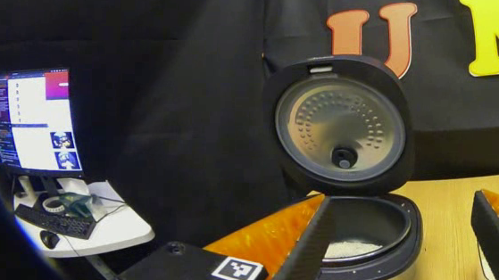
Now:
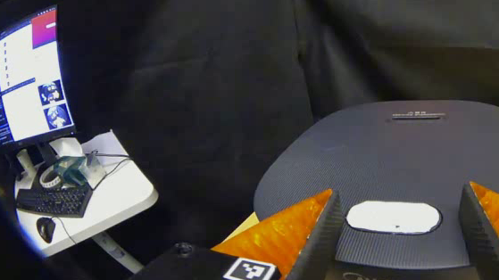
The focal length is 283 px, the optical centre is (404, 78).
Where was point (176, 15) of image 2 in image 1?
[168, 92]
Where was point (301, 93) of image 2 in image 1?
[275, 167]
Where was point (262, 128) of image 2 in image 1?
[242, 196]
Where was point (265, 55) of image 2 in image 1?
[244, 133]
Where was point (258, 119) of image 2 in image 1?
[238, 188]
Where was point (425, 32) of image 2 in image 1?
hidden
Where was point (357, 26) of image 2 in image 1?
hidden
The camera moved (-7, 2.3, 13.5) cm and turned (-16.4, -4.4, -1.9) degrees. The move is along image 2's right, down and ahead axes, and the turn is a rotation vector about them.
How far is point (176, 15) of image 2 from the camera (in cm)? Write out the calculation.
Same point in image 1: (168, 92)
Lens distortion: too large to triangulate
Estimated depth ≈ 56.4 cm
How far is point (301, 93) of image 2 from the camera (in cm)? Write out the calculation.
Same point in image 1: (275, 167)
Lens distortion: too large to triangulate
Estimated depth ≈ 86.9 cm
